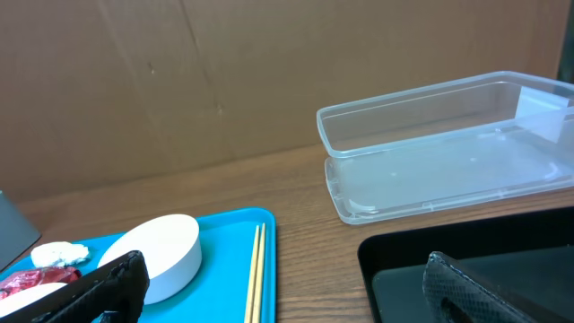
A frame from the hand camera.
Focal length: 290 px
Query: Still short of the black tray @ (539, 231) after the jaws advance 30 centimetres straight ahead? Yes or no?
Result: no
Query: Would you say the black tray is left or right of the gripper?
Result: right
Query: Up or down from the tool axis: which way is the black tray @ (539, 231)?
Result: down
